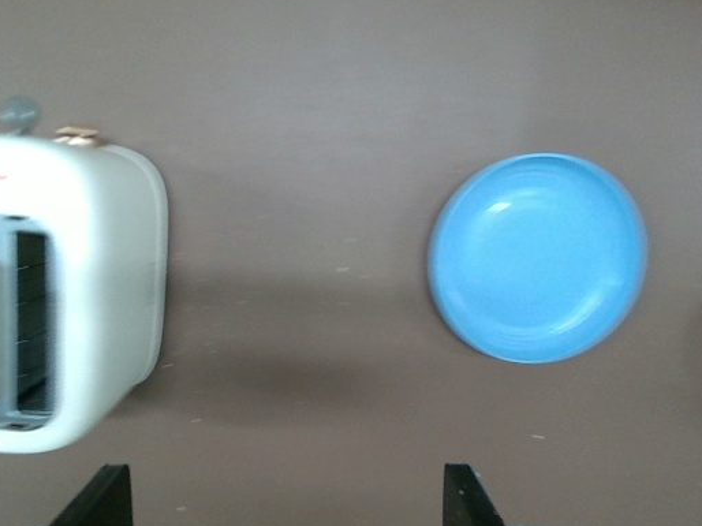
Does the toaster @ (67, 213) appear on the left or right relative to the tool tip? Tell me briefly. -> From what I can see, left.
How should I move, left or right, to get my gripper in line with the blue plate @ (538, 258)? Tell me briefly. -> Going by the photo, right.
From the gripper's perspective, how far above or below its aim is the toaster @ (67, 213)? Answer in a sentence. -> Move 8.6 cm up.
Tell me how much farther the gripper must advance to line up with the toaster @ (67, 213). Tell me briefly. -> Around 18.5 cm forward.
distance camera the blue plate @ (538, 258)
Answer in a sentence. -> I'd estimate 51.0 cm.
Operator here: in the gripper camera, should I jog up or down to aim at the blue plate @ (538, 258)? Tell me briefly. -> Up, as the camera sees it.
